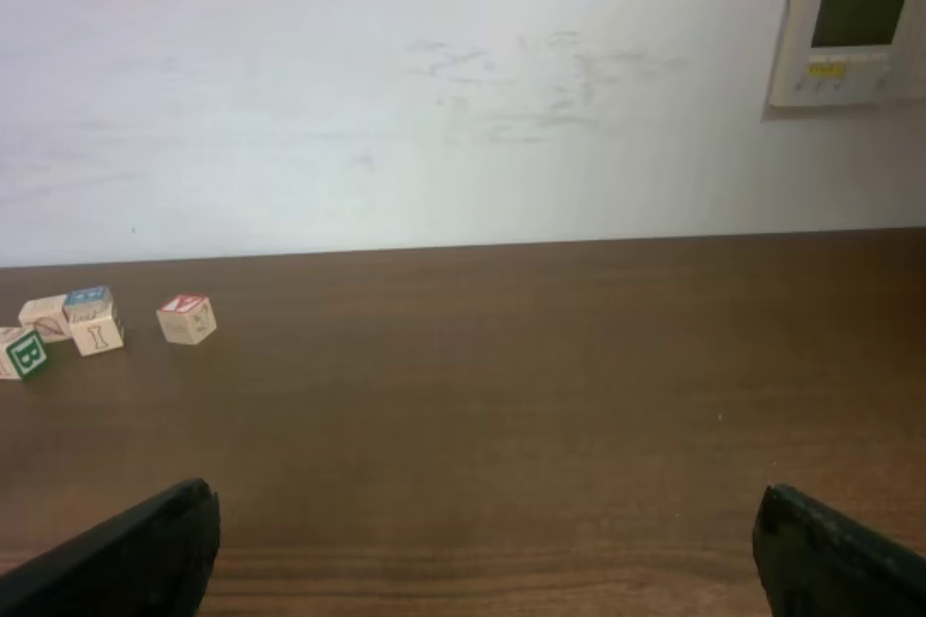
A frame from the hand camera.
Work out how far left or right the pale block at (186, 316) is from the claw. [mm]
left by 248
fingertips to the pale block at (186, 316), forward component along the gripper's axis only (mm)? Digits only.
339
